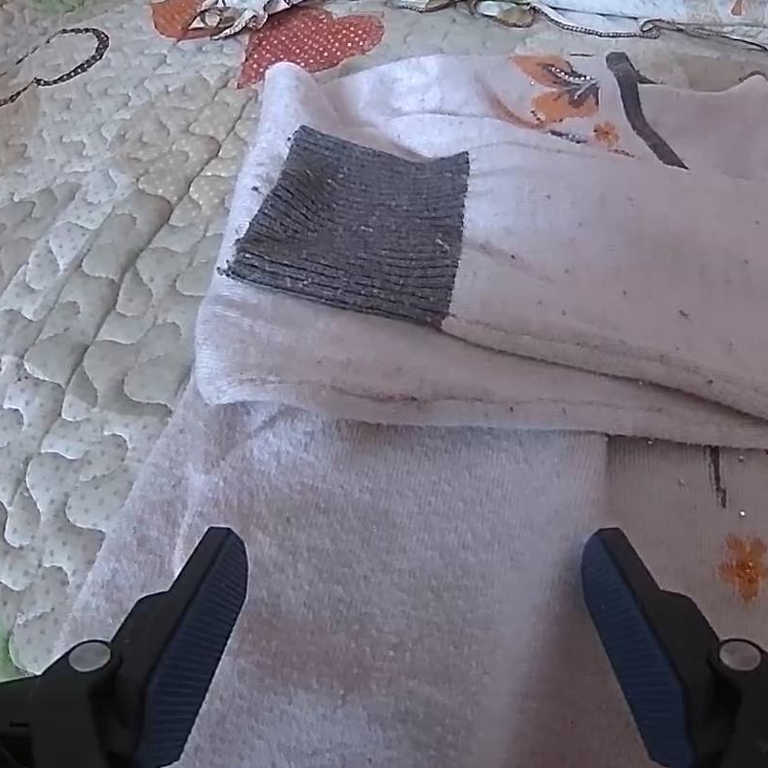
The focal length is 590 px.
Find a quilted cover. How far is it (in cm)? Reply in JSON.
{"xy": [40, 276], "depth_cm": 20.0}
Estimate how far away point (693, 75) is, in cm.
28.2
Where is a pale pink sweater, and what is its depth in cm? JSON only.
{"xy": [711, 315], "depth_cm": 17.0}
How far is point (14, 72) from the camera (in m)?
0.32
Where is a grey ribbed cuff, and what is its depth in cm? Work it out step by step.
Pixel: (356, 229)
Endpoints: (262, 202), (462, 242)
Apparent span = sqrt((462 - 262)^2 + (242 - 202)^2) = 204 px
Actual span ≈ 6.8 cm
Distance = focal length * actual span / apparent span = 590 * 6.8 / 204 = 19.7 cm
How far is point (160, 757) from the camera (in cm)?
6.6
